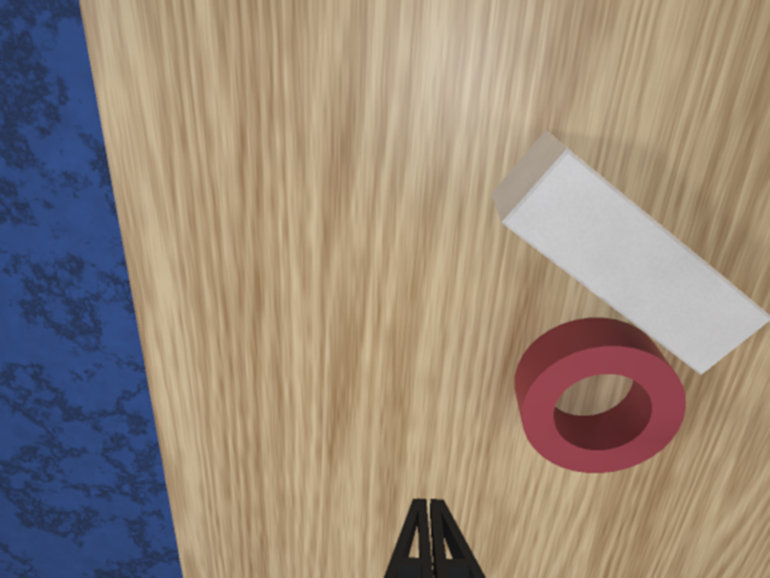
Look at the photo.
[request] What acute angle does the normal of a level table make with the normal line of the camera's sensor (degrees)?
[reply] about 26 degrees
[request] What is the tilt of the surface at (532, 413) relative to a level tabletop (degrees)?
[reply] about 0 degrees
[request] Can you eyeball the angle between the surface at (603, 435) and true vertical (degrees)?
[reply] about 0 degrees
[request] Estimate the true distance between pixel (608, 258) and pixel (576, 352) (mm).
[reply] about 38 mm
